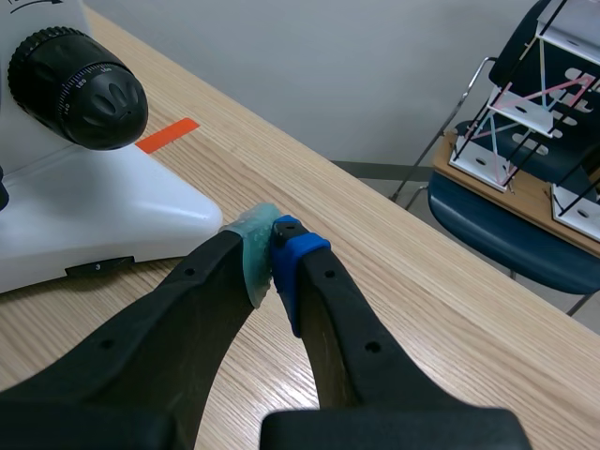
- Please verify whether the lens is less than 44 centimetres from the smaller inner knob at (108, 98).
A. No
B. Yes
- B
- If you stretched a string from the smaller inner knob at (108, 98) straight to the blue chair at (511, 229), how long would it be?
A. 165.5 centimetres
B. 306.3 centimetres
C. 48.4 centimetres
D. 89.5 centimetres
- D
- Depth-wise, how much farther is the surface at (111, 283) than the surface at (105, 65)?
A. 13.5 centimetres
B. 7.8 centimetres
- B
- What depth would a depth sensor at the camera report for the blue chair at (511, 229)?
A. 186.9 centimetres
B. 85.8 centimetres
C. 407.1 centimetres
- B
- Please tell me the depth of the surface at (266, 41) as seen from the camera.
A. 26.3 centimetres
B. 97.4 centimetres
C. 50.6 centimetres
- B
